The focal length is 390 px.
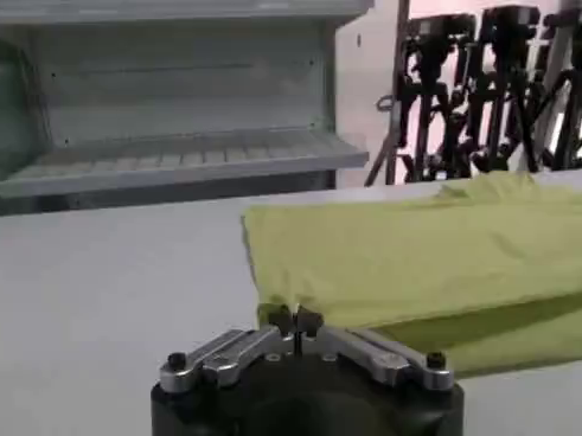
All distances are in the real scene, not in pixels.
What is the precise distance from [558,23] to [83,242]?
1551mm

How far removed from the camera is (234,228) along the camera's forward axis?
0.460 metres

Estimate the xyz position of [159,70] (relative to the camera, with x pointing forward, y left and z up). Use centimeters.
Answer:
(117.3, 40.1, 44.9)

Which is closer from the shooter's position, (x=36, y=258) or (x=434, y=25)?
(x=36, y=258)

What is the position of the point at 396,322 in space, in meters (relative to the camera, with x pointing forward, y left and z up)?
(0.285, -0.076, -0.076)

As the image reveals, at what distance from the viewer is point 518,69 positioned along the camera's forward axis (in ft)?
4.088

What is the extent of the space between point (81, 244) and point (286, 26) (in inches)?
40.70

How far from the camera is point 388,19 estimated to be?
1311 mm

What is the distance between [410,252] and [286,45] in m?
1.028

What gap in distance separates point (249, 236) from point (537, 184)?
1.438ft

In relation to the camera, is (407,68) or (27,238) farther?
(407,68)

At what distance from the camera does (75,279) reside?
355 millimetres

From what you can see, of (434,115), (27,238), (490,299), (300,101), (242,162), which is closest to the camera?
(490,299)

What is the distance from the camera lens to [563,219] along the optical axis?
1.530ft

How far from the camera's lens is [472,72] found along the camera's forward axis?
1164mm

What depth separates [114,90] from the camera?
1.163 m

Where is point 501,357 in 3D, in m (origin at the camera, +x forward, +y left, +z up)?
(0.259, -0.137, -0.091)

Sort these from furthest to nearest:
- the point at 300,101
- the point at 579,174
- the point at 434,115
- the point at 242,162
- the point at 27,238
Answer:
the point at 300,101, the point at 434,115, the point at 242,162, the point at 579,174, the point at 27,238

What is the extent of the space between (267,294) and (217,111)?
3.400 feet

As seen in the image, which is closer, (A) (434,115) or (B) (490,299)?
(B) (490,299)

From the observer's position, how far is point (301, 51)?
125.0 cm

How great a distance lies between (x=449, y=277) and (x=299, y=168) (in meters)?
0.692

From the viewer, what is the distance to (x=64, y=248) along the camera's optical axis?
1.364 feet
